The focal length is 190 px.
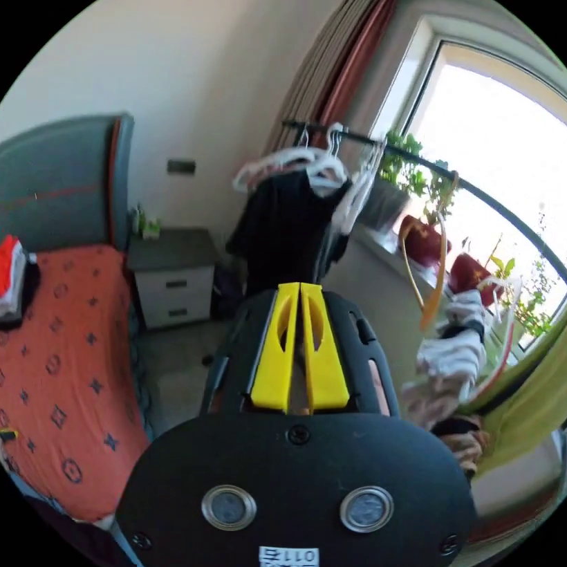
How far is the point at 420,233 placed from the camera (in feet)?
1.984

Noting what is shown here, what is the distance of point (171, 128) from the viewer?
80.0 cm

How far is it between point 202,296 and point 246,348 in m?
1.222

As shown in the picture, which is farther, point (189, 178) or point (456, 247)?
point (189, 178)

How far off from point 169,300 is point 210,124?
1.100 meters

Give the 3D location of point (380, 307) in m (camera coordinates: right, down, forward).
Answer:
(0.439, 0.108, 0.808)

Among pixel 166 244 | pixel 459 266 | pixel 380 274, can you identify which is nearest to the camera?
pixel 459 266

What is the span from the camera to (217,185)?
47.08 inches

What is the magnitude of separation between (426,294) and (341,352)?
0.759 metres

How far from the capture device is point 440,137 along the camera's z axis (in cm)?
56.8

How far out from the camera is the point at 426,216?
0.650 m

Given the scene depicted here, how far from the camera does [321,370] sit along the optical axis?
0.217 feet

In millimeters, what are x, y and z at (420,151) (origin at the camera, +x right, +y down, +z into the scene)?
(580, -572, 589)

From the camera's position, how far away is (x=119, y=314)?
27.17 inches

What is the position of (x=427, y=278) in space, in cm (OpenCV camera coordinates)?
(56.4, -2.0, 63.4)

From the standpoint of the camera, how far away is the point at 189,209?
1.197 meters

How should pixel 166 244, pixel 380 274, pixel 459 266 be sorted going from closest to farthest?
pixel 459 266
pixel 380 274
pixel 166 244

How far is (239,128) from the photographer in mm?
1009

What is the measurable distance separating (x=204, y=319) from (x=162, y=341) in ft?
1.123

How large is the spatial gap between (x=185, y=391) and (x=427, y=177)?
1.596 metres

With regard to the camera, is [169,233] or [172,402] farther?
[169,233]

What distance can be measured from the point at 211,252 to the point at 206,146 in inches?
26.74

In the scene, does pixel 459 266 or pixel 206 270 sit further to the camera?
pixel 206 270
